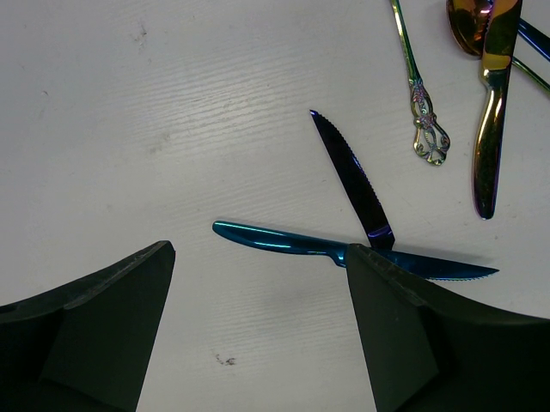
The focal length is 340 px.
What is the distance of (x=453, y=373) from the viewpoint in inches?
2.53

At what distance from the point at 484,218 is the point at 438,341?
8.70 inches

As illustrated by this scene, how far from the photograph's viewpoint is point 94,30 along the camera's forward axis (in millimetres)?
262

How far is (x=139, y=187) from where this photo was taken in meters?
0.272

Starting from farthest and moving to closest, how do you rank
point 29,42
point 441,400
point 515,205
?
point 29,42 → point 515,205 → point 441,400

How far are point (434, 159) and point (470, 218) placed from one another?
2.08 inches

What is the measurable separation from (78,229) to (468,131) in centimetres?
31.9

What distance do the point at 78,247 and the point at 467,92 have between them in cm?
33.1

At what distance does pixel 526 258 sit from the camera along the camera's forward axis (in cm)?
25.0

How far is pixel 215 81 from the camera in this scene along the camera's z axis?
0.258m

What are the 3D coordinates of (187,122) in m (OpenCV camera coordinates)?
(-0.066, -0.070, 0.263)

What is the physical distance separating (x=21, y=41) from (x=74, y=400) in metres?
0.305

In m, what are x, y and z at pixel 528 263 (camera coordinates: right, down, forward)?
(0.194, 0.040, 0.251)

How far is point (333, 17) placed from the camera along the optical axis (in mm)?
246

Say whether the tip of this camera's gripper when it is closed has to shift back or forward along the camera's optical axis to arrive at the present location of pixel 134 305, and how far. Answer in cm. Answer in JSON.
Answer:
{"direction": "back", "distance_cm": 4.0}

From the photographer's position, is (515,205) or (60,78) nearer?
(515,205)

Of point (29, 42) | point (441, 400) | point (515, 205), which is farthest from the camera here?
point (29, 42)

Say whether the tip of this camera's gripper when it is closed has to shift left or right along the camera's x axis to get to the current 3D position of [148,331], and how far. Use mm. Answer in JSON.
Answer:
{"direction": "left", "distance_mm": 40}

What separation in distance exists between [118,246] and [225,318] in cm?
10.8

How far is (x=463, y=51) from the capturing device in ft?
0.785

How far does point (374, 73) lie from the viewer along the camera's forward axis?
24.7cm

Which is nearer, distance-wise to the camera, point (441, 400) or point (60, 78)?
point (441, 400)

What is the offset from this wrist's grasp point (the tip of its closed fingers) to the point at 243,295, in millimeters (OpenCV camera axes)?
(-17, 52, 124)

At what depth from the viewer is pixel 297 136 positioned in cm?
25.7

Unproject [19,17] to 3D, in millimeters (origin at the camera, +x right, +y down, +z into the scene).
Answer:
(-202, -155, 266)

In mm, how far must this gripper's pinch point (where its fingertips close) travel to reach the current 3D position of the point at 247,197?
120

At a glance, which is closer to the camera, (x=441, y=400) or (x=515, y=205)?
(x=441, y=400)
